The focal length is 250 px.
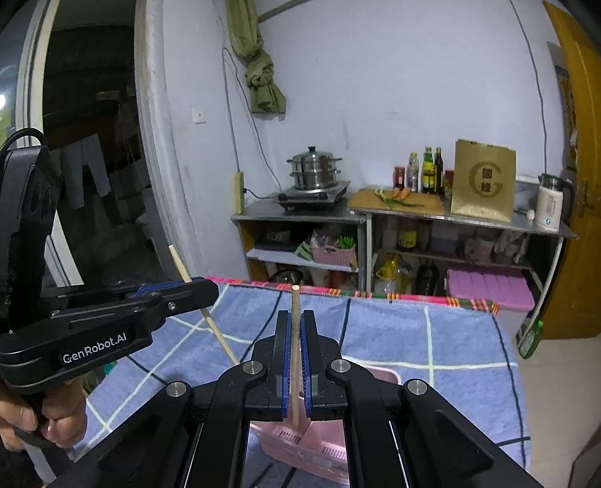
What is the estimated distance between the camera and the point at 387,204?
1.055 metres

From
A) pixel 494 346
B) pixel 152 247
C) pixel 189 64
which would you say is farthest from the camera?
pixel 152 247

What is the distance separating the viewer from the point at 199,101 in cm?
103.4

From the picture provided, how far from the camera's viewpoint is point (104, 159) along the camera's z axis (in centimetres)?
202.9

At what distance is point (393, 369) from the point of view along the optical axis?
34.7 centimetres

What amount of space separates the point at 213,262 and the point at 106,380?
97.7 cm

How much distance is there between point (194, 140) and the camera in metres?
1.066

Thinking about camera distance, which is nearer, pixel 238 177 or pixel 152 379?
pixel 152 379

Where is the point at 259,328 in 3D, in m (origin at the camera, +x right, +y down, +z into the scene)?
(-0.084, 0.174, 0.485)

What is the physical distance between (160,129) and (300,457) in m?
1.265

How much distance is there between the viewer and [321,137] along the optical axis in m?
1.463

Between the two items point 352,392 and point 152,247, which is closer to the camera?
point 352,392

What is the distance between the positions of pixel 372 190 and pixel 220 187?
32.13 inches

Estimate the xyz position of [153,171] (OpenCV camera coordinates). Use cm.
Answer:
(-74.1, -38.1, 105.2)

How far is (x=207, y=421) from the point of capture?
2.00 inches

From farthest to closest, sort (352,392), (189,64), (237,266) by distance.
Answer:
(237,266) > (189,64) > (352,392)

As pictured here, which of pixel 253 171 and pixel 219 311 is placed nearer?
pixel 219 311

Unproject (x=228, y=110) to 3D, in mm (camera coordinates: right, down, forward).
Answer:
(-405, -775, 1219)

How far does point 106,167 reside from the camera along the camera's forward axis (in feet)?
6.881

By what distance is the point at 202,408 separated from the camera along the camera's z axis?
0.060 meters

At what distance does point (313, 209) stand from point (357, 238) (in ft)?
0.851

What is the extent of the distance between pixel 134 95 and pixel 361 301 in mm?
2415

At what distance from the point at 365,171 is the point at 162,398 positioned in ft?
5.017
